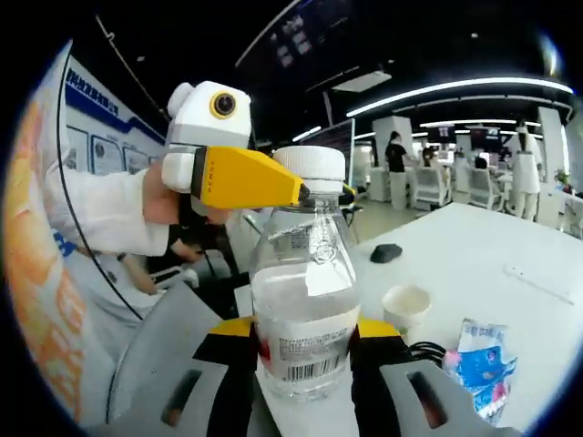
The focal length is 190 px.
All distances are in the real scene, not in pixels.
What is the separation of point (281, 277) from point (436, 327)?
33.1 cm

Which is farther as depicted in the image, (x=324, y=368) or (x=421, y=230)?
(x=421, y=230)

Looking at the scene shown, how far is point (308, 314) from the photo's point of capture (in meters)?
0.07

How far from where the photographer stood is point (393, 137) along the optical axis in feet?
9.60

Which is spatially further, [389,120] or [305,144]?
[389,120]

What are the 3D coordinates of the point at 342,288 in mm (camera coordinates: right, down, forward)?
(17, 25, 76)

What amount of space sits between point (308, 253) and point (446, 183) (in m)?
3.06

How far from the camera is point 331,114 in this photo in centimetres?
58.6

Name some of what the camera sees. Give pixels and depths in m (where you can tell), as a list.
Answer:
- bottle [305, 300]: 0.071 m
- crumpled blue-and-white wrapper [478, 364]
- pale paper cup [405, 308]: 0.251 m
- white tabletop [510, 246]
- white sleeve [114, 213]

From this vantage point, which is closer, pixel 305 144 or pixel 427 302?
pixel 427 302

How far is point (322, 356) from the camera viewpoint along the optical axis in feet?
0.24

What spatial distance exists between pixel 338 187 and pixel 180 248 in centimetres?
123.2

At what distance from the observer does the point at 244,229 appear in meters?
1.67

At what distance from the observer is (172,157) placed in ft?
0.27

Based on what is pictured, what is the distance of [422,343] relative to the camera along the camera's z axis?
19.9cm

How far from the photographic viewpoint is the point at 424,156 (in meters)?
2.12

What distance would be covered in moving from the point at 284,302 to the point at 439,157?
3747mm

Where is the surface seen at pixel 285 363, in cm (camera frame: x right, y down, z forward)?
(-0.7, 6.4, 7.4)
